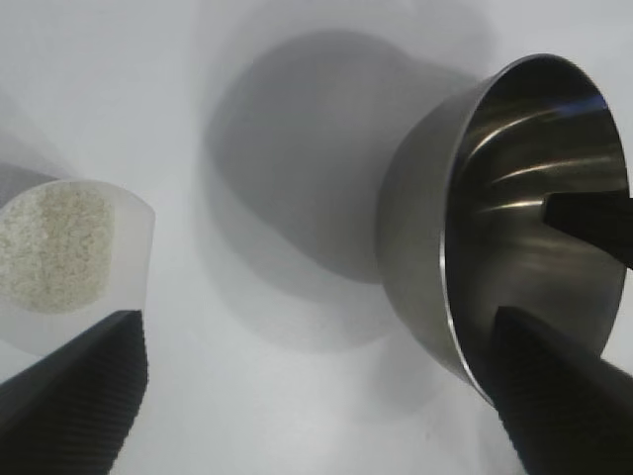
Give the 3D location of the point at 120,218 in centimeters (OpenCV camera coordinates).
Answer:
(-10.8, -0.3, 27.4)

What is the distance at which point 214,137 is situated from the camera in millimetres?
310

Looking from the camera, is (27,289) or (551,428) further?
(27,289)

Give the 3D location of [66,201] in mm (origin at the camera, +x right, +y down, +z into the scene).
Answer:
(-131, -12, 262)

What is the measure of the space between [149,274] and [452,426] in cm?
28.5

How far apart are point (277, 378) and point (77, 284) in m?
0.142

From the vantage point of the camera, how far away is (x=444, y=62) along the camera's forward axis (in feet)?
1.304

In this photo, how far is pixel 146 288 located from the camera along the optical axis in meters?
0.292

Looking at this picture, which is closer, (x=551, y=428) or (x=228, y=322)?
(x=551, y=428)

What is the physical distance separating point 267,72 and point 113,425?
259mm

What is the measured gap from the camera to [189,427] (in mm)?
315

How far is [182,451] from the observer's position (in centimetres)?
31.3

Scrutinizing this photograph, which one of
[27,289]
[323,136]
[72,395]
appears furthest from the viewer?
[323,136]

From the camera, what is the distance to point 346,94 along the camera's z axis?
35.6cm

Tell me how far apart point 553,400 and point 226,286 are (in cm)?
24.7

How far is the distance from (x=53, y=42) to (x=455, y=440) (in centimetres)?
40.7

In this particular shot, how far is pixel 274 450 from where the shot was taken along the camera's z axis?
1.133 feet

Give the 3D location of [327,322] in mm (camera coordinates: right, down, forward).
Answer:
(4, 68, 356)

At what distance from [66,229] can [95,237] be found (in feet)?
0.046

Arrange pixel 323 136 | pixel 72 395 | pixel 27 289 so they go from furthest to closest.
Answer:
pixel 323 136 → pixel 27 289 → pixel 72 395

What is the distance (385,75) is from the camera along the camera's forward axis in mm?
371

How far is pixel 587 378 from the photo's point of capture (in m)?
0.087

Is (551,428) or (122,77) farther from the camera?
(122,77)
